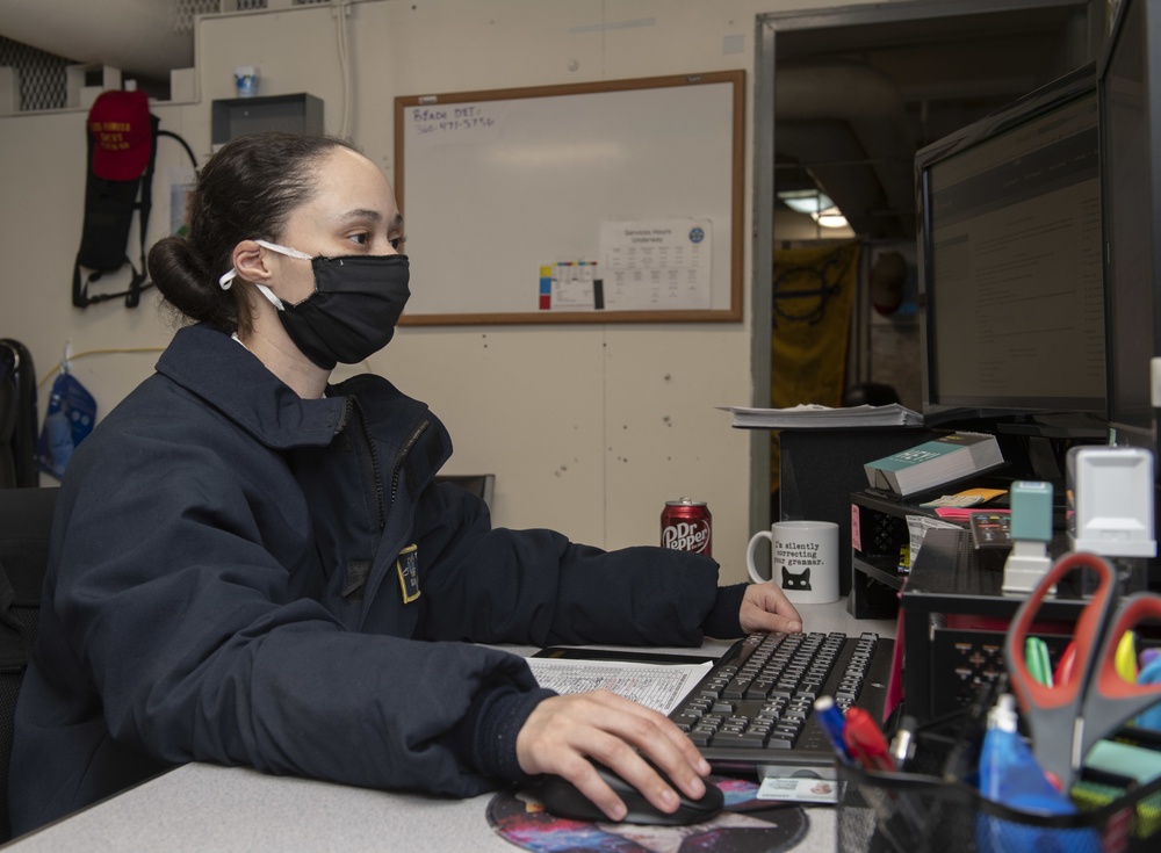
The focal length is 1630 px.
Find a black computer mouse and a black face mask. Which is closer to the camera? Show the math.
Black computer mouse: at (633, 799), depth ≈ 109.7 cm
Black face mask: at (348, 308), depth ≈ 165.0 cm
Depths: 109.7 < 165.0
Closer: black computer mouse
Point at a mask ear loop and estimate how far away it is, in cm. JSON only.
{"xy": [260, 287], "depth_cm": 165.1}
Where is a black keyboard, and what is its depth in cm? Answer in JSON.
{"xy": [783, 700], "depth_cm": 125.1}
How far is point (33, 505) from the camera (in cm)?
151.9
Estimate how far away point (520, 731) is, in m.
1.136
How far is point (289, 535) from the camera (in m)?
1.407
